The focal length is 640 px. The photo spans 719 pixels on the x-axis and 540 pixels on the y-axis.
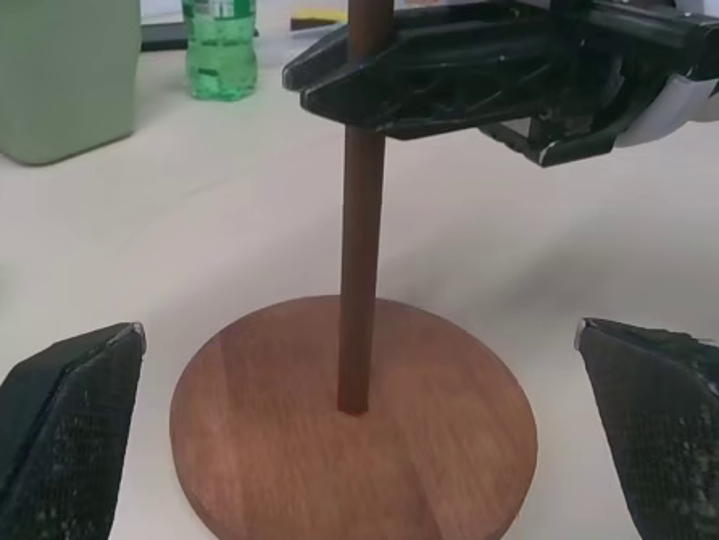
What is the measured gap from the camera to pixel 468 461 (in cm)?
23.4

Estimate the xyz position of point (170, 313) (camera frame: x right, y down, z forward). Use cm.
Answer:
(-9.3, 2.1, 30.7)

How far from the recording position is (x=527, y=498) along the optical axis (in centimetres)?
23.5

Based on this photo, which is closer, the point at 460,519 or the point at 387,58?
the point at 387,58

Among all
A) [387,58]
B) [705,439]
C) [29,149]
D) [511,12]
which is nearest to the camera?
[705,439]

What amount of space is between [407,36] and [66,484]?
0.422ft

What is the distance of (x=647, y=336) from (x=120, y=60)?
0.428m

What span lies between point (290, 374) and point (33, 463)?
204 mm

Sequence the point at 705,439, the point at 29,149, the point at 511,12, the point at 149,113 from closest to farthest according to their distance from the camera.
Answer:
the point at 705,439 < the point at 511,12 < the point at 29,149 < the point at 149,113

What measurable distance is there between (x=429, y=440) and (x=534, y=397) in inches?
2.46

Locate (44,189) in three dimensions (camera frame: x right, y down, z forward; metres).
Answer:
(-0.209, -0.054, 0.406)

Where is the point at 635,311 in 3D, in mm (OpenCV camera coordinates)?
(140, 22, 332)

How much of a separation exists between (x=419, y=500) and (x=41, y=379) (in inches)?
6.78

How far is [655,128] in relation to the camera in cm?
20.1

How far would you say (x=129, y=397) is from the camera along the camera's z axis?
0.093m

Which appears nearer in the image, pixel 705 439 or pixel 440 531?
pixel 705 439

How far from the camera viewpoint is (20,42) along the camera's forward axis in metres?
0.368

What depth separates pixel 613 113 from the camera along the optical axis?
0.195m

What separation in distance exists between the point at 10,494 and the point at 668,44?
0.166 metres

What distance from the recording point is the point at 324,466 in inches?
8.94

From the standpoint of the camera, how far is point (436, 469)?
230mm

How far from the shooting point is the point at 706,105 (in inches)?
8.12

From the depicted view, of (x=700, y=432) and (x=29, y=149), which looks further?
(x=29, y=149)
